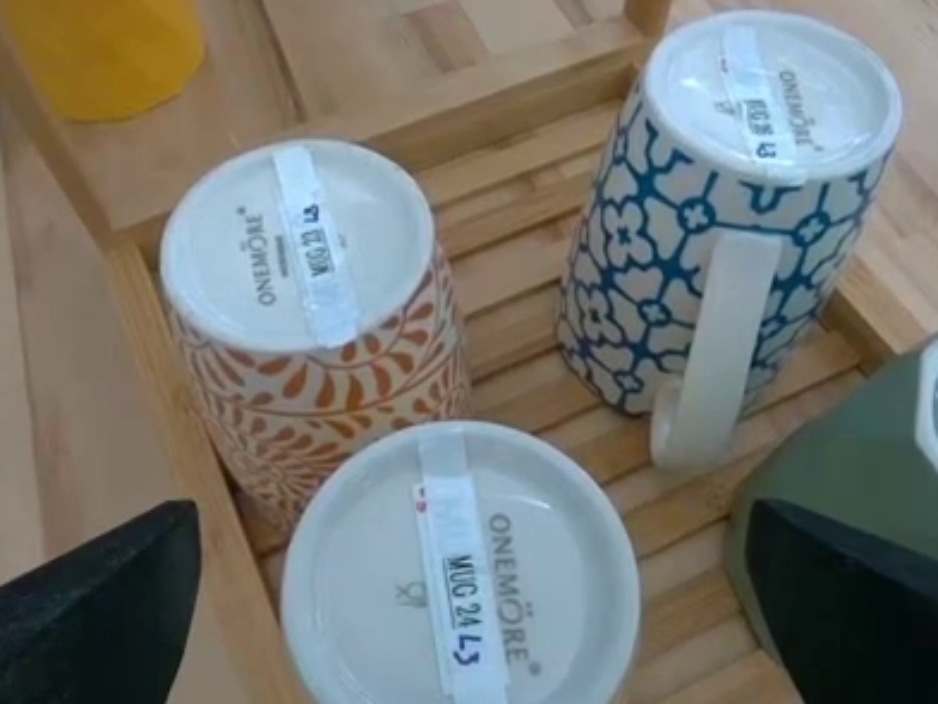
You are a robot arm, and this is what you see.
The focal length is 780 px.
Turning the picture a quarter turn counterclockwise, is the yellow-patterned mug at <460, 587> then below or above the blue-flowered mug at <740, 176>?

below

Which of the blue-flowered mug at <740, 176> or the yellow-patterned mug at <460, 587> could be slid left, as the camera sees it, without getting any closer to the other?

the yellow-patterned mug

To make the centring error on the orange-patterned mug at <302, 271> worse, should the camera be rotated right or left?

right

